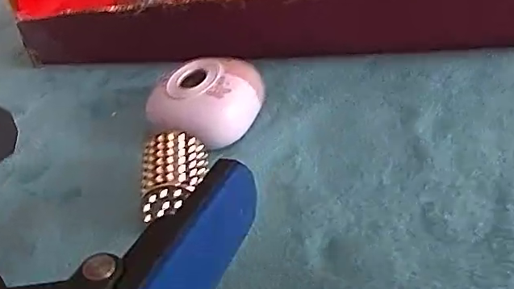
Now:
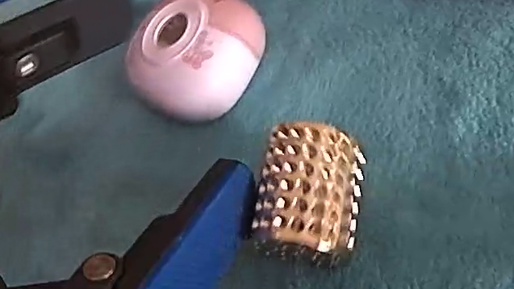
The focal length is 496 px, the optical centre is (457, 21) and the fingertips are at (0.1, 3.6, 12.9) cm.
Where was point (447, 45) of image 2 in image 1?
[401, 86]
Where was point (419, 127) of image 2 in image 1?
[390, 130]
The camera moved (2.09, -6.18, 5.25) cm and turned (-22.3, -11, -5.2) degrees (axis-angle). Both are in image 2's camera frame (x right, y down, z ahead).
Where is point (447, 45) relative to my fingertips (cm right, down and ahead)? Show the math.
In image 1: (401, 86)
Lens distortion: small
Corrected for the turn = (401, 86) rotated by (22.3, 11, 5.2) degrees = (501, -112)
Disparity in y = -112 - 45 = -157 px
Pixels from centre = -112 - 21 = -133 px
Depth = (focal length * move down - pixels from centre * move ahead) / disparity = (496 * (-6.18) - (-133) * 5.25) / (-157) = (-3065.28 - (-698.25)) / (-157) = -2367.03 / (-157) = 15.1 cm
Right of the camera = (x - centre x) * depth / focal length = (447 - 457) * 15.1 / 496 = -0.3 cm
Down from the camera = (y - centre y) * depth / focal length = (45 - 21) * 15.1 / 496 = 0.7 cm
From the fingertips = (right, down, depth) - fingertips = (-0.3, 0.7, 15.1) - (0.1, 3.6, 12.9) = (-0.4, -2.9, 2.2) cm
If I closed now, would that point be between the fingertips? no
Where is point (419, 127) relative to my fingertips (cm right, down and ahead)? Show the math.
In image 1: (390, 130)
Lens distortion: small
Corrected for the turn = (390, 130) rotated by (22.3, 11, 5.2) degrees = (486, -68)
Disparity in y = -68 - 127 = -195 px
Pixels from centre = -68 - 21 = -89 px
Depth = (focal length * move down - pixels from centre * move ahead) / disparity = (496 * (-6.18) - (-89) * 5.25) / (-195) = (-3065.28 - (-467.25)) / (-195) = -2598.03 / (-195) = 13.3 cm
Right of the camera = (x - centre x) * depth / focal length = (419 - 457) * 13.3 / 496 = -1.0 cm
Down from the camera = (y - centre y) * depth / focal length = (127 - 21) * 13.3 / 496 = 2.8 cm
From the fingertips = (right, down, depth) - fingertips = (-1.0, 2.8, 13.3) - (0.1, 3.6, 12.9) = (-1.1, -0.8, 0.4) cm
If I closed now, would that point be between the fingertips? maybe
